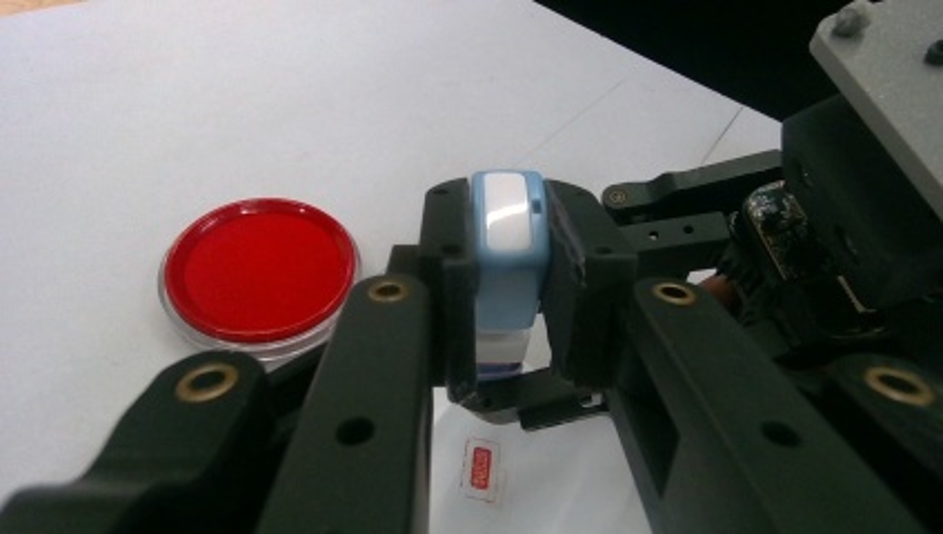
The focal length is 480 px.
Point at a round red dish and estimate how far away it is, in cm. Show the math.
Location: (261, 263)
Opposite edges: (165, 270), (354, 270)
Span in pixels = 354 - 165 = 189 px
Actual span ≈ 7.3 cm
Depth = focal length × actual span / span in pixels = 480 × 7.3 / 189 = 18.5 cm
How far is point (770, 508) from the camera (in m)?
0.044
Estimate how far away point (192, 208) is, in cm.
23.0
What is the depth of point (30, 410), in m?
0.162
